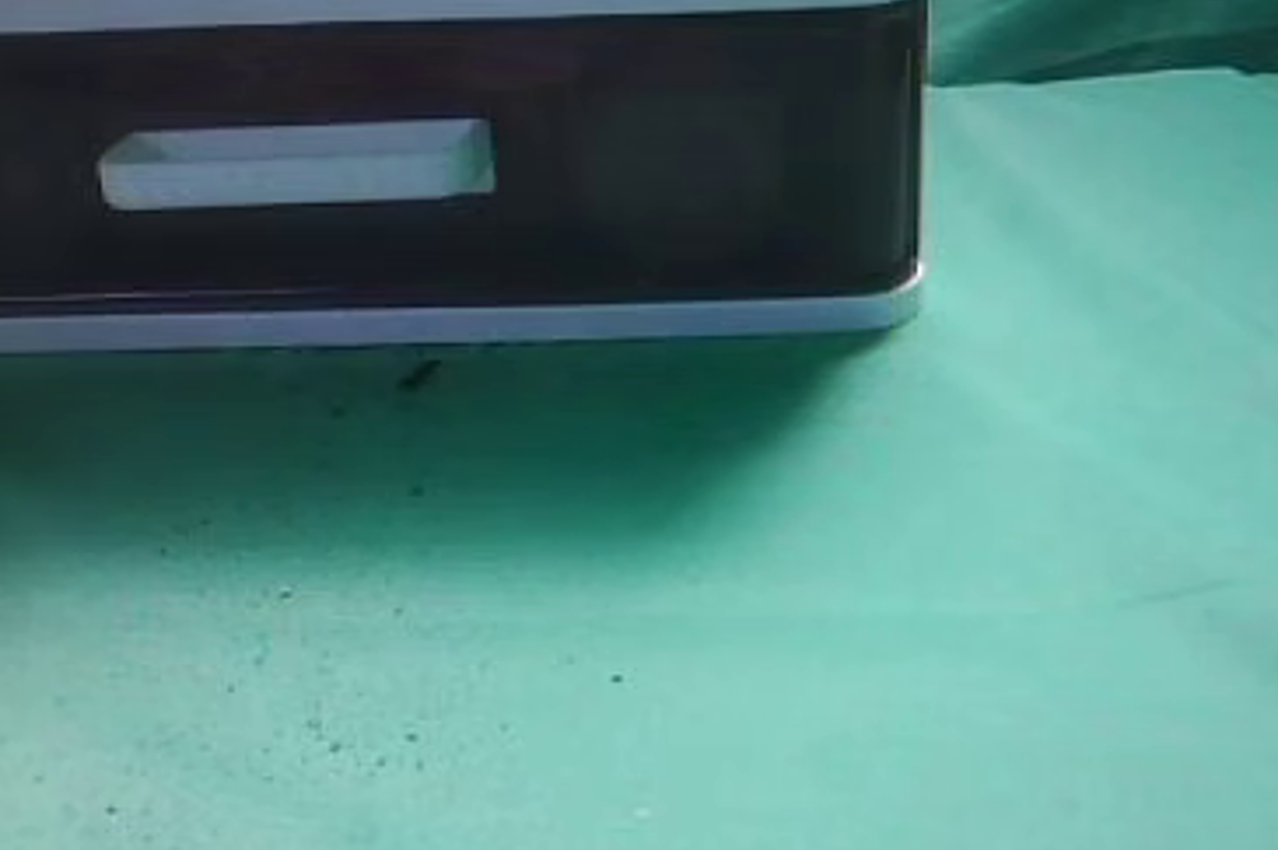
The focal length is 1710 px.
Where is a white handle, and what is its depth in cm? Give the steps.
Location: (393, 159)
Opposite edges: (99, 172), (491, 158)
Apparent size = √((491 - 99)² + (172 - 158)²) = 392 px
Physical size ≈ 10.0 cm
Distance = focal length × physical size / apparent size = 1710 × 10.0 / 392 = 43.6 cm
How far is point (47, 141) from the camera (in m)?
0.468
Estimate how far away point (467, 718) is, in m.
0.351
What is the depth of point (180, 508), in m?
0.425
